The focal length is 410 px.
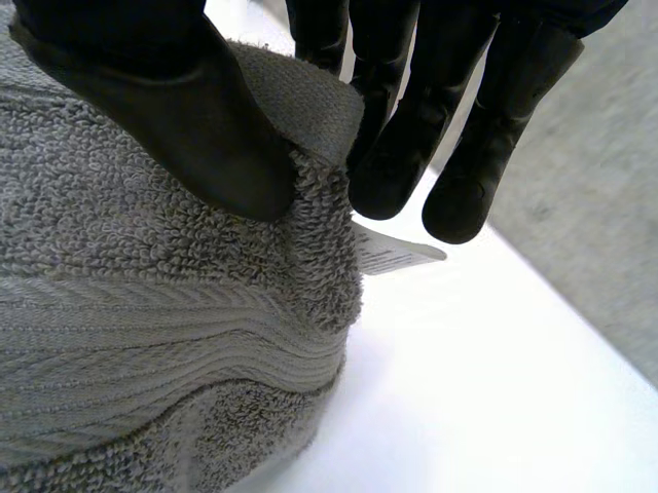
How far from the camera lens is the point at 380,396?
0.360 meters

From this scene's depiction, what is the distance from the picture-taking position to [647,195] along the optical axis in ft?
1.767

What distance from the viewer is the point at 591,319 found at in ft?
2.014

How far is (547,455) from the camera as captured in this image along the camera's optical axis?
0.394 meters

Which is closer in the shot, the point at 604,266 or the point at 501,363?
the point at 501,363

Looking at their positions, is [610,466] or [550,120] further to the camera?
[550,120]

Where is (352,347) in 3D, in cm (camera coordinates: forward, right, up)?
(37.9, 2.5, -9.8)

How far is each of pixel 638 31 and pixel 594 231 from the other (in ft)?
0.866

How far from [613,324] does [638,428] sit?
15.7 centimetres

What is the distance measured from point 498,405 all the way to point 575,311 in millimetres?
305

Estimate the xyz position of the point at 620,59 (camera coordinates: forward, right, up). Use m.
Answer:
(0.527, 0.387, 0.242)

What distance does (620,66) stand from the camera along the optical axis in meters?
0.528

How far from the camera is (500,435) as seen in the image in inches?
15.08

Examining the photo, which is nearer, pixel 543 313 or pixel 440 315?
pixel 440 315

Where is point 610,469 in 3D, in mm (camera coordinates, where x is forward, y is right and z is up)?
(417, 296, -236)

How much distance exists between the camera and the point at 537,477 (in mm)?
374

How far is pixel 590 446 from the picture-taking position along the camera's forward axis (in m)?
0.429

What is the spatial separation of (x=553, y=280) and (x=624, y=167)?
0.192 metres

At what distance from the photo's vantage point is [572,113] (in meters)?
0.575

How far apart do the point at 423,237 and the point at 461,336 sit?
0.504 feet

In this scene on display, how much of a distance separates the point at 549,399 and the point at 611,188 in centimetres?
31.3
